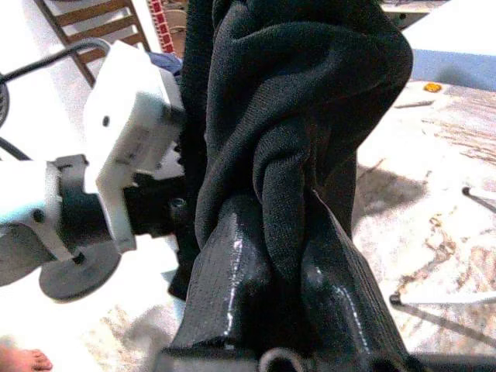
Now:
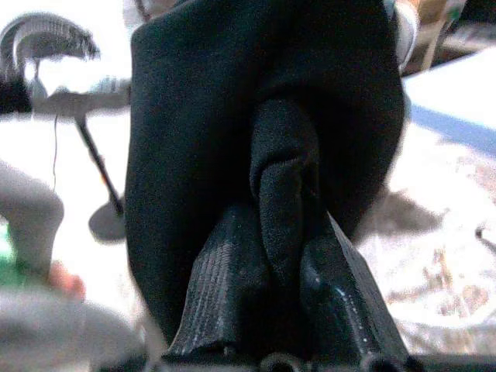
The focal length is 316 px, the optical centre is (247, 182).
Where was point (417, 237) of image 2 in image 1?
[408, 207]
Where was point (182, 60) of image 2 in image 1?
moved
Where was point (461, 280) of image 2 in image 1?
[465, 244]
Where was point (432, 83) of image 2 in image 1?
[450, 24]
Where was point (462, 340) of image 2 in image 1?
[486, 310]
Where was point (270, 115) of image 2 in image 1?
moved
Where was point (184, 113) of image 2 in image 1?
moved
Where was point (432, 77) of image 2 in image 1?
[445, 18]
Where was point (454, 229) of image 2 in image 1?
[441, 192]
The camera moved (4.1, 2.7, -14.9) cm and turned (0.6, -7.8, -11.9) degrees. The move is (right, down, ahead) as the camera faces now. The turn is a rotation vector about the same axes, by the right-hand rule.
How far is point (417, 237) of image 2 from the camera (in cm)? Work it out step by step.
Match in image 1: (408, 207)
Lens distortion: small
With the camera's turn undone = (408, 207) rotated by (-0.6, 7.8, 11.9) degrees = (457, 253)
Disparity in x = 457 - 417 = 40 px
Pixels from centre = 457 - 247 = 210 px
Depth = (focal length * move right - pixels from centre * move ahead) / disparity = (316 * 4.1 - 210 * (-14.9)) / 40 = (1295.6 - (-3129)) / 40 = 4424.6 / 40 = 110.6 cm
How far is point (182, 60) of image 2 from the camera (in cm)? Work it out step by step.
Match in image 1: it moved, so can't triangulate
Depth by eye ~ 8.2 cm
